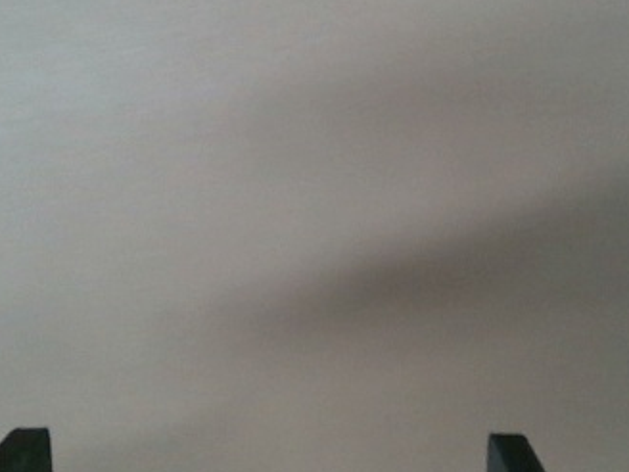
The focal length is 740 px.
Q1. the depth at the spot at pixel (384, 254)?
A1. In this image, the depth of the spot at pixel (384, 254) is roughly 10.4 in.

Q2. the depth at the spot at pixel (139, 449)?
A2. In this image, the depth of the spot at pixel (139, 449) is roughly 11.4 in.

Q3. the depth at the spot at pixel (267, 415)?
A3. In this image, the depth of the spot at pixel (267, 415) is roughly 11.1 in.

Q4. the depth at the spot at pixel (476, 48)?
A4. In this image, the depth of the spot at pixel (476, 48) is roughly 9.7 in.

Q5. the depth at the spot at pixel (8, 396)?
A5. In this image, the depth of the spot at pixel (8, 396) is roughly 11.3 in.

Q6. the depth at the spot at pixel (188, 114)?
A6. In this image, the depth of the spot at pixel (188, 114) is roughly 10.1 in.

